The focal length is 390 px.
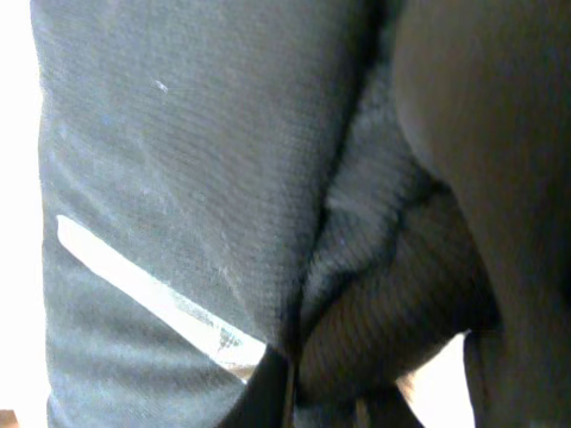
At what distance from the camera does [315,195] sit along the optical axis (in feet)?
0.307

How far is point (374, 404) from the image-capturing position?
0.059 m

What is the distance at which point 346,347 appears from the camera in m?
0.076

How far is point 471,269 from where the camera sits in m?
0.073

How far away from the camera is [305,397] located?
0.254 ft

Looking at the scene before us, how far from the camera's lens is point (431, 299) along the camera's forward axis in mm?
75

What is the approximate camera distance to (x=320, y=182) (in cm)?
9.3

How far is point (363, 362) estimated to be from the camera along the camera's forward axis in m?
0.072

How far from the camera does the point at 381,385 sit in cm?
6.5
